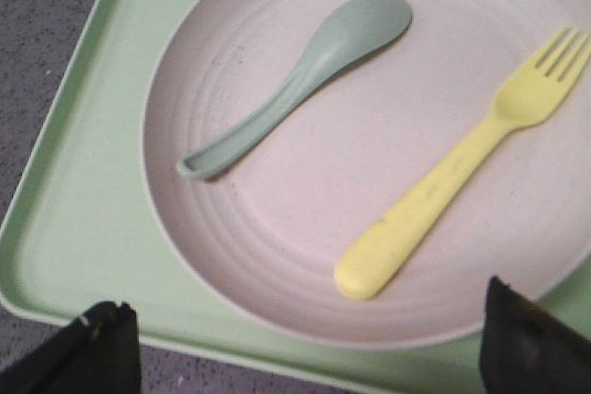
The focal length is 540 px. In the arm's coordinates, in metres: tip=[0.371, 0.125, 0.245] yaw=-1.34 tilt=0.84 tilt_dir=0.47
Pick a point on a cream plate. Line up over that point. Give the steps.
Cream plate: pixel (262, 233)
Where the gripper would land: (385, 389)
Offset right in the image ≈ -0.053 m
Offset up in the image ≈ 0.073 m
Image right, in the arm's axes = (cos(yaw), sin(yaw)) = (cos(-1.34), sin(-1.34)) = (0.229, -0.973)
Image up, in the arm's axes = (-sin(yaw), cos(yaw)) = (0.973, 0.229)
Move = offset right × image right + offset up × image up = -0.053 × (0.229, -0.973) + 0.073 × (0.973, 0.229) = (0.059, 0.068) m
New position = tip + move = (0.371, 0.125) + (0.059, 0.068) = (0.430, 0.193) m
Distance to move = √(0.059² + 0.068²) = 0.090 m
Already lined up (within 0.02 m)? 0.090 ≥ 0.02, so no
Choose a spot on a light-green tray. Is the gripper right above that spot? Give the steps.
Light-green tray: pixel (81, 242)
Where the gripper would land: (385, 389)
Offset right in the image ≈ -0.156 m
Offset up in the image ≈ 0.081 m
Image right, in the arm's axes = (cos(yaw), sin(yaw)) = (cos(-1.34), sin(-1.34)) = (0.229, -0.973)
Image up, in the arm's axes = (-sin(yaw), cos(yaw)) = (0.973, 0.229)
Move = offset right × image right + offset up × image up = -0.156 × (0.229, -0.973) + 0.081 × (0.973, 0.229) = (0.043, 0.170) m
New position = tip + move = (0.371, 0.125) + (0.043, 0.170) = (0.414, 0.295) m
Distance to move = √(0.043² + 0.170²) = 0.175 m
Lined up (within 0.02 m)? 0.175 ≥ 0.02, so no
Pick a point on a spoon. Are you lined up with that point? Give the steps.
Spoon: pixel (372, 19)
Where the gripper would land: (385, 389)
Offset right in the image ≈ 0.012 m (measured parallel to the ground, though from here the point appears left of the landing spot)
Offset up in the image ≈ 0.178 m
Image right, in the arm's axes = (cos(yaw), sin(yaw)) = (cos(-1.34), sin(-1.34)) = (0.229, -0.973)
Image up, in the arm's axes = (-sin(yaw), cos(yaw)) = (0.973, 0.229)
Move = offset right × image right + offset up × image up = 0.012 × (0.229, -0.973) + 0.178 × (0.973, 0.229) = (0.176, 0.029) m
New position = tip + move = (0.371, 0.125) + (0.176, 0.029) = (0.547, 0.154) m
Distance to move = √(0.176² + 0.029²) = 0.178 m
Lined up (within 0.02 m)? 0.178 ≥ 0.02, so no
